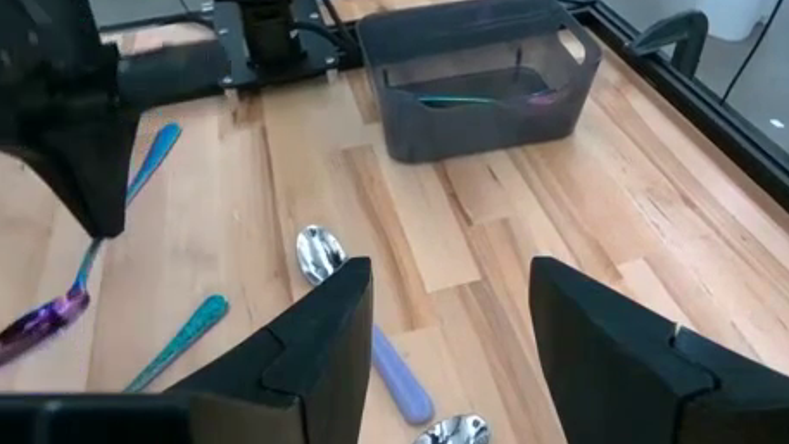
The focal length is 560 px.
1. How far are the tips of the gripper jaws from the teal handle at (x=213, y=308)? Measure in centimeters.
32.7 cm.
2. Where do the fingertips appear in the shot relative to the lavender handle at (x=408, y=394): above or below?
Above.
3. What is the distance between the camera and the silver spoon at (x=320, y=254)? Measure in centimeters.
40.5 cm.
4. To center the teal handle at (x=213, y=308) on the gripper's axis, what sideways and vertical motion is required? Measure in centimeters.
Left: 14.7 cm / down: 16.6 cm.
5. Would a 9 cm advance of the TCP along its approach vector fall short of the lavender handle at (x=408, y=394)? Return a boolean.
True
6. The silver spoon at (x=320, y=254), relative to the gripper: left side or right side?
Left.
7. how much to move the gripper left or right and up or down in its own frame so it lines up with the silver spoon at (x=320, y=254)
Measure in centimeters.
Left: 7.4 cm / down: 13.7 cm.
